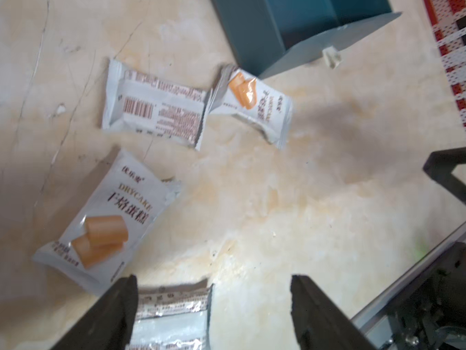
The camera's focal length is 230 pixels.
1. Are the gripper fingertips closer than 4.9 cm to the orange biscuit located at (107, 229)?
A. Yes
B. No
B.
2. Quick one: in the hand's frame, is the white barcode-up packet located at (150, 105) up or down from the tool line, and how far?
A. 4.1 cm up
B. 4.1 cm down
A.
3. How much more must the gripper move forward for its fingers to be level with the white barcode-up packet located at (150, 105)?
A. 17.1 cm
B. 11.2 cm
B.
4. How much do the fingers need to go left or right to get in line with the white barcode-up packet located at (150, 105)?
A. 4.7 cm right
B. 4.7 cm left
B.
